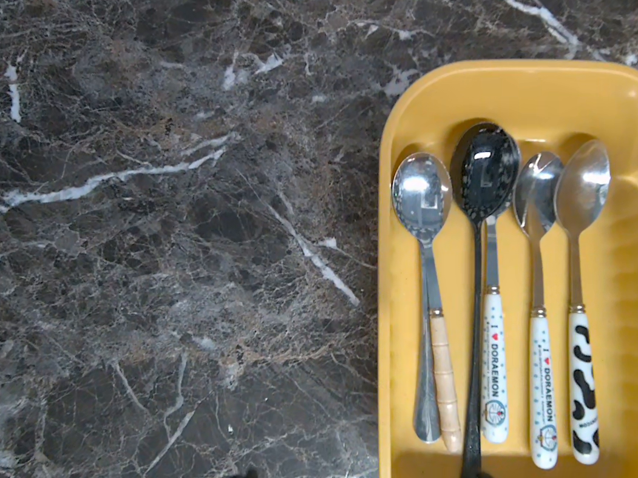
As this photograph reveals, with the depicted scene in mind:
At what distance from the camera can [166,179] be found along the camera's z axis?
11.27 inches

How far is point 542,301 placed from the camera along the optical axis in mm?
243

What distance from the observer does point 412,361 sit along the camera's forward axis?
0.819 feet

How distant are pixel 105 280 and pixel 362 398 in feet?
0.594

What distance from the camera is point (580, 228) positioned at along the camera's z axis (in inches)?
9.79

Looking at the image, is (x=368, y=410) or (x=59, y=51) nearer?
(x=368, y=410)

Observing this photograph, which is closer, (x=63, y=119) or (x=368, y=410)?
(x=368, y=410)

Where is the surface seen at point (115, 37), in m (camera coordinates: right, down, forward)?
(-0.141, -0.131, 0.306)

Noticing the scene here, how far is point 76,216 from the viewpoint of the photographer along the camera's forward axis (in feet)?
0.942

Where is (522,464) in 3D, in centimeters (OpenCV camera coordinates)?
(12.5, 12.9, 23.4)

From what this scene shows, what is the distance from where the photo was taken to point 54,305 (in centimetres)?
27.9

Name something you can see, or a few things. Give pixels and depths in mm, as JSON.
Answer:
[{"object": "black spoon", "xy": [484, 167], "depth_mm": 241}]

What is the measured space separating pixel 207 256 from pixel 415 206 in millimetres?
138

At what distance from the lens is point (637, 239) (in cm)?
22.9

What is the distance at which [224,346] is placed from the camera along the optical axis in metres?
0.265

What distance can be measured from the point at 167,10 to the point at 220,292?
0.191 m

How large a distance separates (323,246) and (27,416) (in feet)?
0.694
